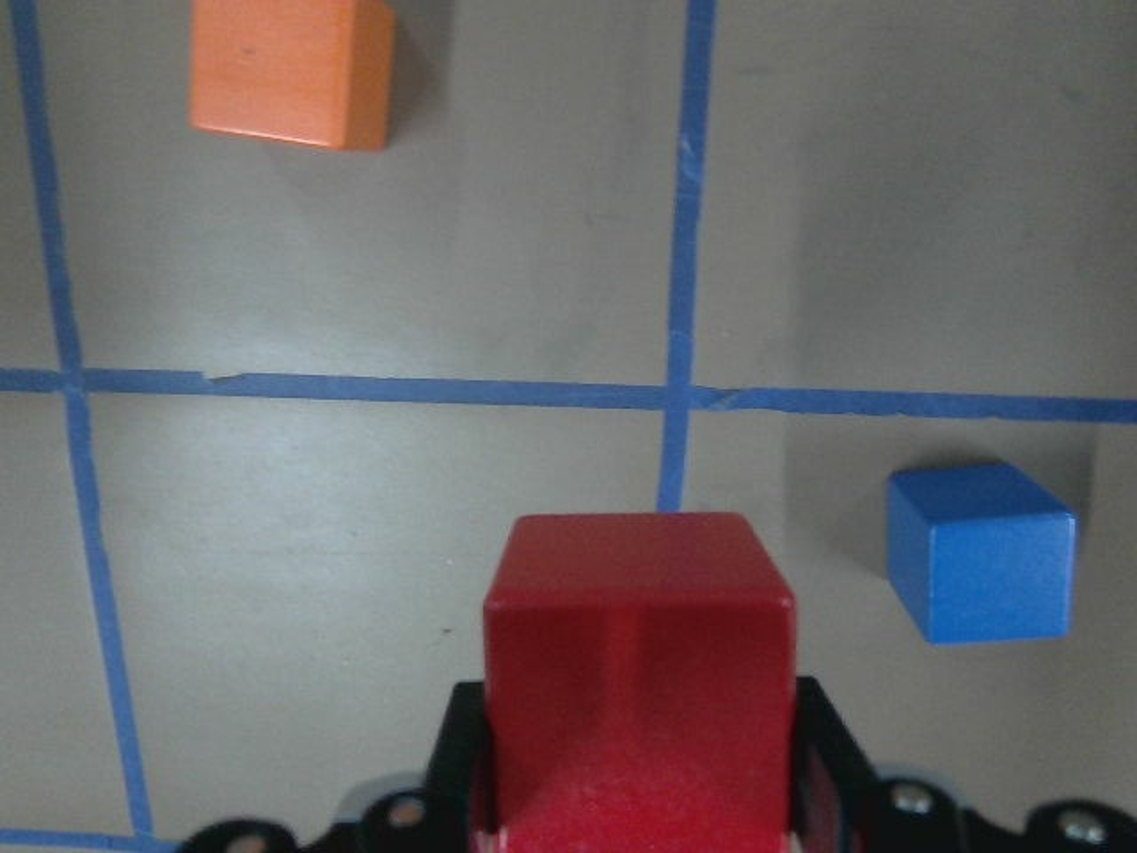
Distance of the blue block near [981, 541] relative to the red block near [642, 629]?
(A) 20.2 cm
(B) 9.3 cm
(A)
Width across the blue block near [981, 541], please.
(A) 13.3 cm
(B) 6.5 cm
(B)
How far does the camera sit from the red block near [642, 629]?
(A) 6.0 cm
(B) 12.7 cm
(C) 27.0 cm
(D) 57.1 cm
(B)
